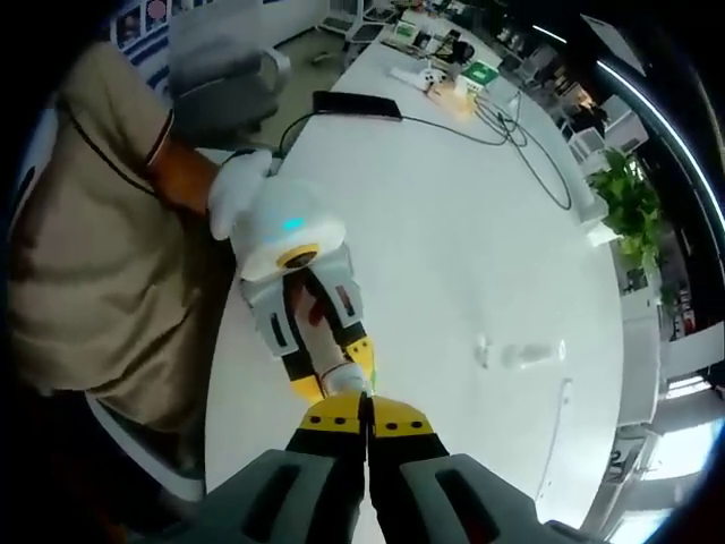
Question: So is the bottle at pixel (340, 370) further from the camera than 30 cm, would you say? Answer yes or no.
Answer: no

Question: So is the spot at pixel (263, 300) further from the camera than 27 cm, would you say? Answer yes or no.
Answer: no

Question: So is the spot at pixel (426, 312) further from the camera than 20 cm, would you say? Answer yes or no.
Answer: yes

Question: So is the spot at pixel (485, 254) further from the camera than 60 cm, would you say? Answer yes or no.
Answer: no

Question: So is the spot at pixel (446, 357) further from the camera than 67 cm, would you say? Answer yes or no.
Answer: no

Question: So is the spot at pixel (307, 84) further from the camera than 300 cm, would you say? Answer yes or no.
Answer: no

